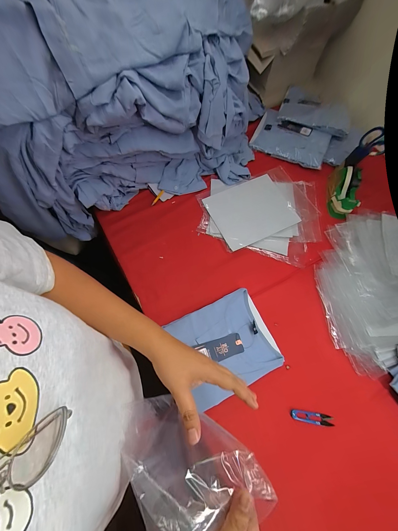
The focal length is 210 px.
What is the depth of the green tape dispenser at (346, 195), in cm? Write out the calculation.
Endpoints: (342, 165), (338, 219)
Physical size: about 17.6 cm
Size in pixels = sqrt((342 - 338)^2 + (219 - 165)^2) = 54 px
Distance = focal length * physical size / size in pixels = 210 * 17.6 / 54 = 68.4 cm
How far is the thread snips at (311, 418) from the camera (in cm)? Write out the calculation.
Endpoints: (289, 414), (331, 421)
Physical size: about 10.0 cm
Size in pixels = sqrt((331 - 289)^2 + (421 - 414)^2) = 43 px
Distance = focal length * physical size / size in pixels = 210 * 10.0 / 43 = 48.8 cm
